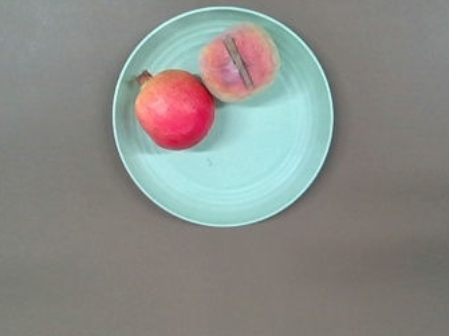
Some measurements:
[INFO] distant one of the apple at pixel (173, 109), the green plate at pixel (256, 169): green plate
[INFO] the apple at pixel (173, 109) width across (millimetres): 74
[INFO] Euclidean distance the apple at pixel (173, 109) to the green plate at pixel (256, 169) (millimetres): 127
